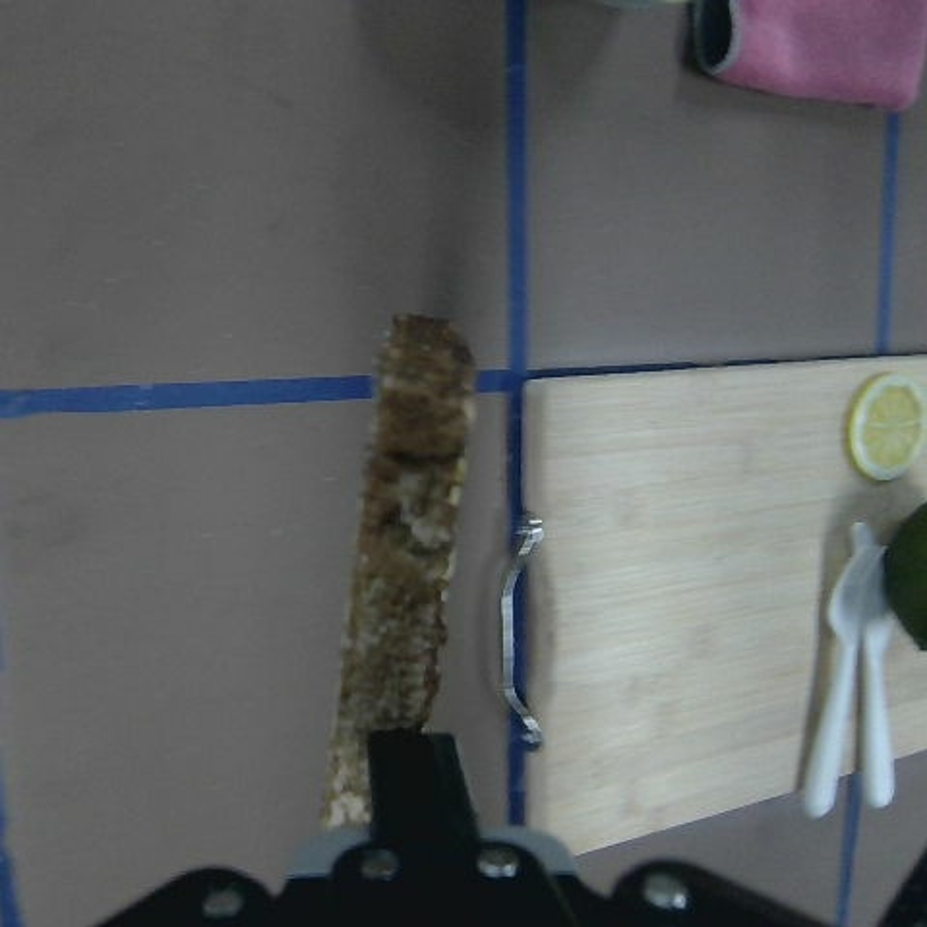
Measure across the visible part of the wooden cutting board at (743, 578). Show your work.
Actual size: about 23.5 cm
Edge pixels: (743, 366), (743, 804)
Apparent size = 804 - 366 = 438 px
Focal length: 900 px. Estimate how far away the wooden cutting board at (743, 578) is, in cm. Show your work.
Distance from the camera = focal length * actual size / apparent size = 900 * 23.5 / 438 = 48.3 cm
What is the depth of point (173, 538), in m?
0.359
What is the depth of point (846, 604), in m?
0.489
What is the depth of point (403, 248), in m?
0.378
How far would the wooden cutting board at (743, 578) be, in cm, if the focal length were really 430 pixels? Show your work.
Distance from the camera = focal length * actual size / apparent size = 430 * 23.5 / 438 = 23.1 cm
